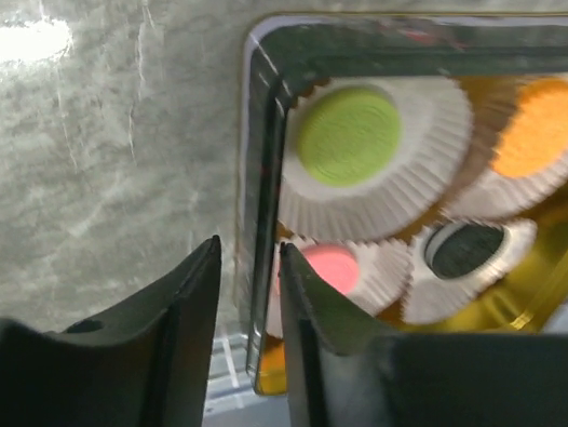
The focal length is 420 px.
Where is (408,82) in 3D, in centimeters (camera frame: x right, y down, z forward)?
(4.9, -5.1, 16.5)

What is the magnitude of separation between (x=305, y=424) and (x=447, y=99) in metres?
0.148

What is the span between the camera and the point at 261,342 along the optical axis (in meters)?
0.177

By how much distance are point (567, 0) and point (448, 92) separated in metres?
0.065

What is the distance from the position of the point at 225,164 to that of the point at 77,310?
114 mm

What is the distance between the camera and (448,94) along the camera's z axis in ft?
0.564

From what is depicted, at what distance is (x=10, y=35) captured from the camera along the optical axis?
0.129 m

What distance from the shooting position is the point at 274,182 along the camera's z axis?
0.130m

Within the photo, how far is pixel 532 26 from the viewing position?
0.537 feet

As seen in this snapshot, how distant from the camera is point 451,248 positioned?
241 mm

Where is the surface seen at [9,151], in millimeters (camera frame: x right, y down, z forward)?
(-104, -23, 153)

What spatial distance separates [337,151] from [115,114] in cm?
9.0

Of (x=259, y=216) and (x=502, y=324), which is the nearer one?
(x=259, y=216)

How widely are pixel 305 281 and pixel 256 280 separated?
0.052 m

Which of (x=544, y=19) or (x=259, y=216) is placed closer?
(x=259, y=216)

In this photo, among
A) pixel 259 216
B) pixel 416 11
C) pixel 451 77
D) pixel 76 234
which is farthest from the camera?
pixel 76 234

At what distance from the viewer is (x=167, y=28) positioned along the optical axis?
14.1cm

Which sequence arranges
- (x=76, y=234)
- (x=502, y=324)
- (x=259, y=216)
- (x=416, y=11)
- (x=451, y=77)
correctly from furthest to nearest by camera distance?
(x=502, y=324) > (x=76, y=234) > (x=416, y=11) > (x=259, y=216) > (x=451, y=77)

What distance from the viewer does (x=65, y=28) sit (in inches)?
5.22

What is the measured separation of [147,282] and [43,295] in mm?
50

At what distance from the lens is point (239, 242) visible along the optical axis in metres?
0.215

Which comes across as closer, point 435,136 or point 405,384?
point 405,384

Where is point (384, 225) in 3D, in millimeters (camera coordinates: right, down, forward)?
(51, 6, 216)
